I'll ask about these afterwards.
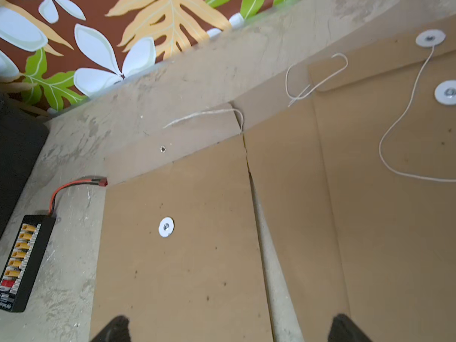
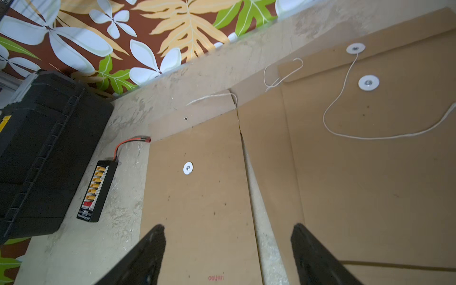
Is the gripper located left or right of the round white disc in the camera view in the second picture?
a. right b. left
b
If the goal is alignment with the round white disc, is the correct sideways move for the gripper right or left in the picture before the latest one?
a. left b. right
b
